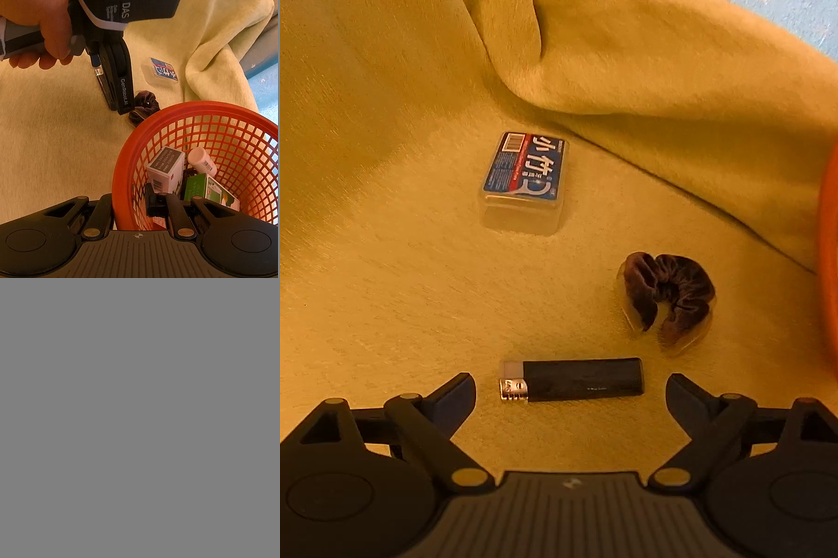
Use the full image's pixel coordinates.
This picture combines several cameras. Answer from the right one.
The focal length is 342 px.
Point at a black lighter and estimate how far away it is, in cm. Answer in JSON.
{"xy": [575, 381], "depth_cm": 18.5}
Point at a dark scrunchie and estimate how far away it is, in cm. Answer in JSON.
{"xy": [666, 296], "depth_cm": 20.2}
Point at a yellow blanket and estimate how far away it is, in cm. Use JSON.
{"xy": [348, 232], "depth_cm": 20.8}
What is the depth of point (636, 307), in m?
0.189
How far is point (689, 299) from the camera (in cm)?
18.6
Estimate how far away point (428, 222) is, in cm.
22.5
